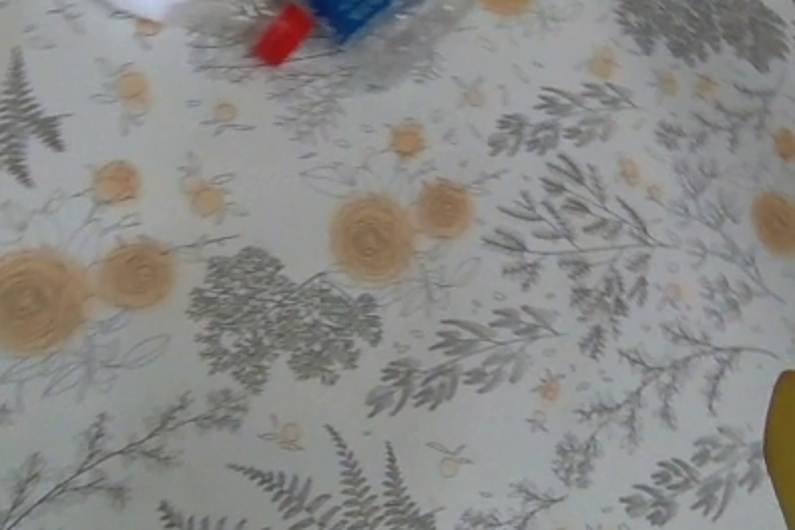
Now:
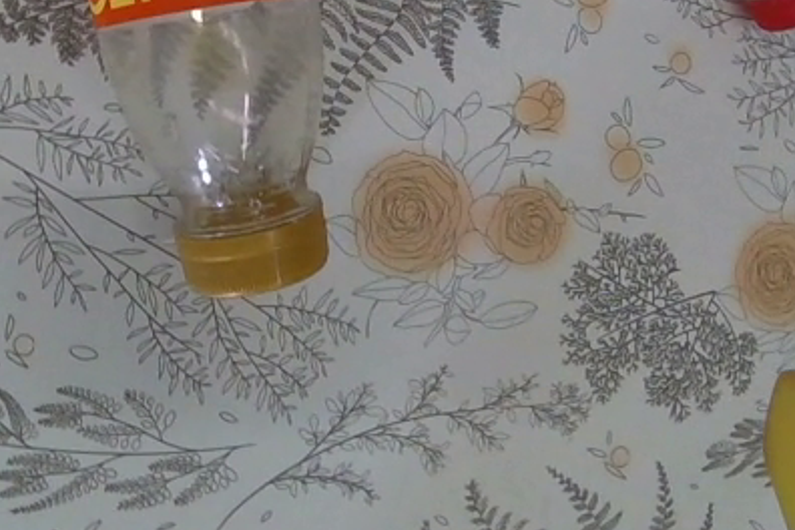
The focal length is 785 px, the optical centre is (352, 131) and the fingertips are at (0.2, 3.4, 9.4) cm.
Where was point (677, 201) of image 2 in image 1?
[262, 215]
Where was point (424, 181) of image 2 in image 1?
[33, 271]
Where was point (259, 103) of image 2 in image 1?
out of view
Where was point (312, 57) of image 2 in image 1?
out of view
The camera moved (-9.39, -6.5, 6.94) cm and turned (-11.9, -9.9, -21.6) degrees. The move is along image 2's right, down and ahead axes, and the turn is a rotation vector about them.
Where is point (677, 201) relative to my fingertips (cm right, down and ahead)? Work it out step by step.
Match in image 1: (262, 215)
Lens distortion: small
Without the rotation = (262, 215) rotated by (11.9, 9.9, 21.6) degrees = (401, 41)
Disparity in x = 401 - 677 = -276 px
Pixels from centre = 401 - 352 = 49 px
Depth = (focal length × move right - pixels from centre × move ahead) / disparity = (785 × (-9.39) - 49 × 6.94) / (-276) = (-7371.15 - 340.06) / (-276) = -7711.21 / (-276) = 27.9 cm
Right of the camera = (x - centre x) × depth / focal length = (677 - 352) × 27.9 / 785 = 11.6 cm
Down from the camera = (y - centre y) × depth / focal length = (201 - 131) × 27.9 / 785 = 2.5 cm
From the fingertips = (right, down, depth) - fingertips = (11.6, 2.5, 27.9) - (0.2, 3.4, 9.4) = (11.4, -0.9, 18.5) cm
Between the fingers? no
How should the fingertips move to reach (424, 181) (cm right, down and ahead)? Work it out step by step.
Match in image 1: (33, 271)
Lens distortion: small
Without the rotation = (33, 271) rotated by (11.9, 9.9, 21.6) degrees = (182, 11)
Disparity in x = 182 - 424 = -242 px
Pixels from centre = 182 - 352 = -170 px
Depth = (focal length × move right - pixels from centre × move ahead) / disparity = (785 × (-9.39) - (-170) × 6.94) / (-242) = (-7371.15 - (-1179.8)) / (-242) = -6191.35 / (-242) = 25.6 cm
Right of the camera = (x - centre x) × depth / focal length = (424 - 352) × 25.6 / 785 = 2.3 cm
Down from the camera = (y - centre y) × depth / focal length = (181 - 131) × 25.6 / 785 = 1.6 cm
From the fingertips = (right, down, depth) - fingertips = (2.3, 1.6, 25.6) - (0.2, 3.4, 9.4) = (2.1, -1.8, 16.2) cm
Between the fingers? no
